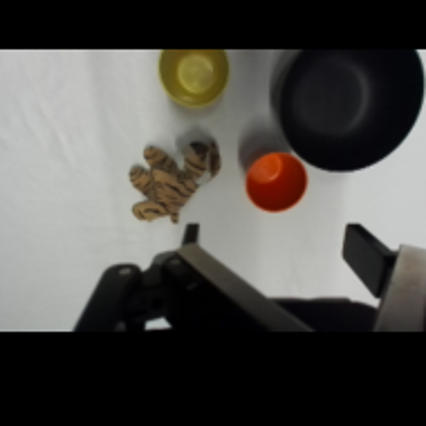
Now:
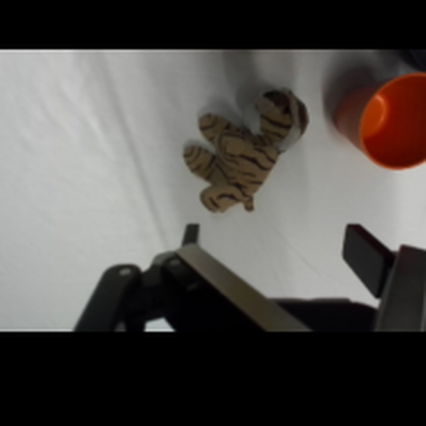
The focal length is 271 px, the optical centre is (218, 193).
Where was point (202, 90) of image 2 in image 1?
[151, 129]
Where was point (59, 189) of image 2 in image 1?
[23, 182]
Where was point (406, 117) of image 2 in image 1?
[288, 176]
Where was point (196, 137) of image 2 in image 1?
[140, 162]
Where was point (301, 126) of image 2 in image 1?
[211, 171]
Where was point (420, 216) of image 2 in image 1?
[299, 246]
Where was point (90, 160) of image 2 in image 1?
[54, 163]
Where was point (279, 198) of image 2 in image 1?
[199, 217]
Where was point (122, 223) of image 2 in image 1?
[71, 217]
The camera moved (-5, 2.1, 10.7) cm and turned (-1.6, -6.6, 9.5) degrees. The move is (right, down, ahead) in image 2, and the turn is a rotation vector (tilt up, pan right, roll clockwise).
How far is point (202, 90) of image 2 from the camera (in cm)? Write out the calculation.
Match in image 1: (151, 129)
Lens distortion: small
Corrected for the turn = (151, 129) rotated by (1.6, 6.6, -9.5) degrees = (173, 132)
Disparity in y = 132 - 90 = 42 px
Pixels from centre = 132 - 193 = -61 px
Depth = (focal length * move down - pixels from centre * move ahead) / disparity = (271 * 2.1 - (-61) * 10.7) / 42 = (569.1 - (-652.7)) / 42 = 1221.8 / 42 = 29.1 cm
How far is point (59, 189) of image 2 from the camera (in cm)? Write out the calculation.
Match in image 1: (23, 182)
Lens distortion: small
Corrected for the turn = (23, 182) rotated by (1.6, 6.6, -9.5) degrees = (67, 203)
Disparity in y = 203 - 189 = 14 px
Pixels from centre = 203 - 193 = 10 px
Depth = (focal length * move down - pixels from centre * move ahead) / disparity = (271 * 2.1 - 10 * 10.7) / 14 = (569.1 - 107) / 14 = 462.1 / 14 = 33.0 cm
